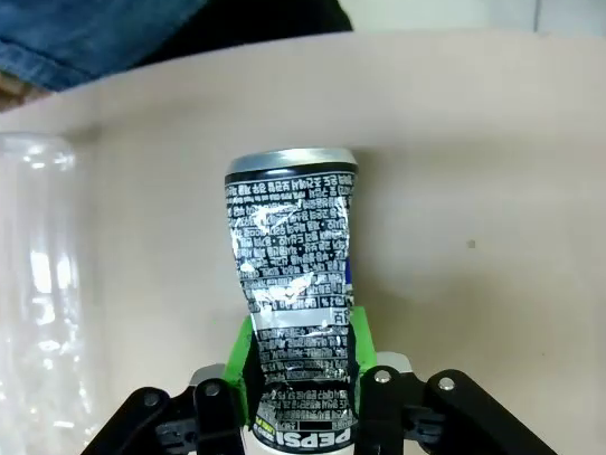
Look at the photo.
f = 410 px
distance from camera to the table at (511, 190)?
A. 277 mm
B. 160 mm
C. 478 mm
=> B.
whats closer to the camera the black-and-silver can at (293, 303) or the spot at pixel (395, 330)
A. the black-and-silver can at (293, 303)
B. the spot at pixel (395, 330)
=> A.
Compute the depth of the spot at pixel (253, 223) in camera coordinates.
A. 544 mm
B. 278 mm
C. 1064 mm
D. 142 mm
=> D.
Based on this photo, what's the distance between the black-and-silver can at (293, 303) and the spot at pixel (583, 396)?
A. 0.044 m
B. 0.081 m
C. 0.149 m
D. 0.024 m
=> C.
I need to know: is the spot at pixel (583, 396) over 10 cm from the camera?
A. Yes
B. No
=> A.
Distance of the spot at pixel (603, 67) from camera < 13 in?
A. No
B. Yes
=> B.
